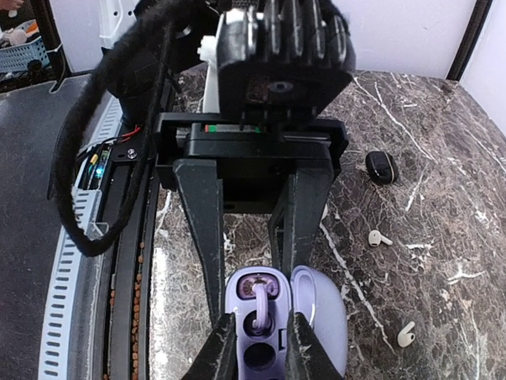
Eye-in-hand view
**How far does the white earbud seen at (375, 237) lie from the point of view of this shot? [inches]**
Roughly 12.3 inches from the viewpoint.

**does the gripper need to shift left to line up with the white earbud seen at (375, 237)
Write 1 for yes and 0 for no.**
0

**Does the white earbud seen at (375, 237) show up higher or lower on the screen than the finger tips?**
The white earbud seen at (375, 237) is higher in the picture.

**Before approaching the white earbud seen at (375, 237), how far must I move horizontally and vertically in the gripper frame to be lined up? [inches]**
It's 5.2 inches to the right and 4.3 inches down in the gripper's frame.

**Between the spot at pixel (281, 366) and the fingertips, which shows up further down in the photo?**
The spot at pixel (281, 366) is further down in the photo.

